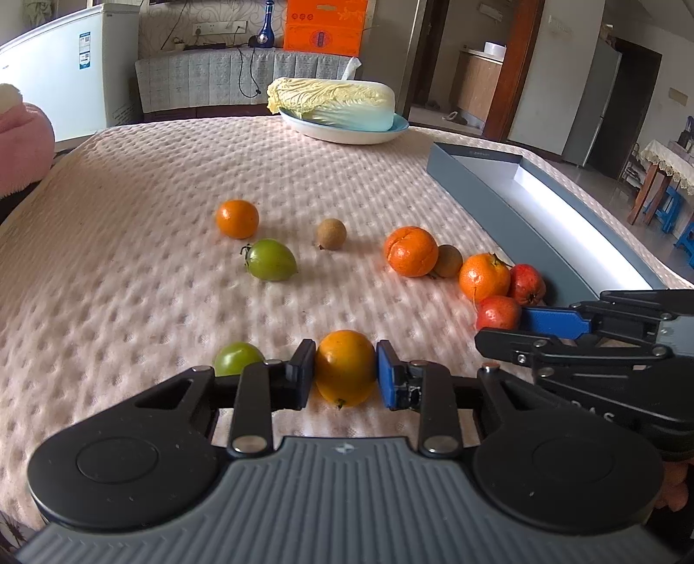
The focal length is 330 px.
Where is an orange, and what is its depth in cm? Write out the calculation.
Pixel: (410, 249)
Opposite edges: (392, 232), (430, 270)
Span in pixels = √((430 − 392)² + (270 − 232)²) = 54 px
Real span ≈ 3.9 cm
Distance from the camera = focal length × real span ÷ span in pixels = 330 × 3.9 ÷ 54 = 23.8 cm
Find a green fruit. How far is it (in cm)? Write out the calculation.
Pixel: (271, 261)
Opposite edges: (247, 268), (292, 254)
Span in pixels = √((292 − 247)² + (268 − 254)²) = 47 px
Real span ≈ 3.1 cm
Distance from the camera = focal length × real span ÷ span in pixels = 330 × 3.1 ÷ 47 = 21.8 cm
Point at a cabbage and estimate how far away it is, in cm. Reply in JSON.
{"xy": [348, 104], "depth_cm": 42.4}
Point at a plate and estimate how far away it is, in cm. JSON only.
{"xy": [328, 134], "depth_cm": 40.5}
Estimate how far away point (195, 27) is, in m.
1.418
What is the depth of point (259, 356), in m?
0.147
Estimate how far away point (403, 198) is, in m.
0.331
